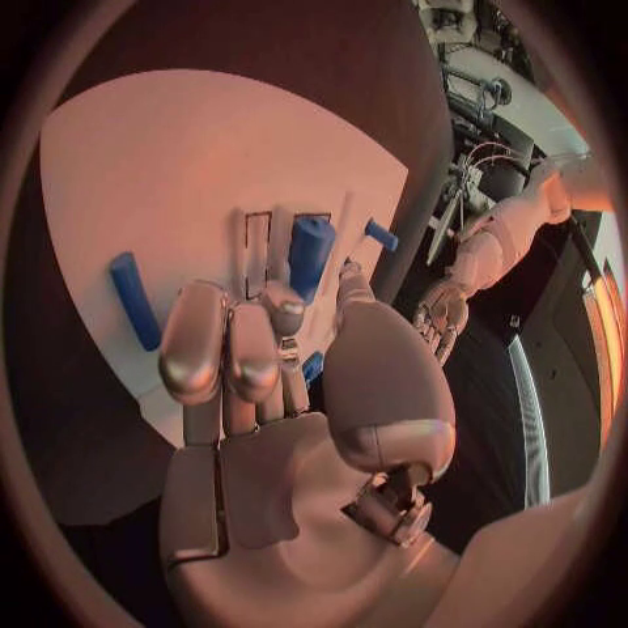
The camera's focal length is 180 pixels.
Input: How far off is pixel (x=194, y=162) from whoever took this picture?
(1) 69 millimeters (2) 97 millimeters (3) 136 millimeters
Output: 1
Input: Could you tell me how far apart pixel (x=185, y=187) and the blue cylinder at pixel (x=309, y=255) really are?
(1) 22 millimeters (2) 56 millimeters (3) 88 millimeters (4) 35 millimeters
Output: 3
Input: Work out how far the blue cylinder at pixel (x=309, y=255) is from the camera's viewpoint.
(1) 126 millimeters (2) 42 millimeters (3) 60 millimeters (4) 87 millimeters
Output: 1
Input: Report the depth value at pixel (x=191, y=272).
(1) 181 millimeters (2) 99 millimeters
Output: 2
Input: Could you estimate how far pixel (x=185, y=187) is from the camera?
(1) 12 millimeters (2) 72 millimeters (3) 40 millimeters (4) 22 millimeters
Output: 2
Input: Camera distance of pixel (x=309, y=219)?
(1) 124 millimeters (2) 33 millimeters (3) 80 millimeters (4) 52 millimeters
Output: 1
Input: Tell me how far it is between pixel (x=340, y=155) and pixel (x=309, y=219).
(1) 109 millimeters (2) 66 millimeters
Output: 2
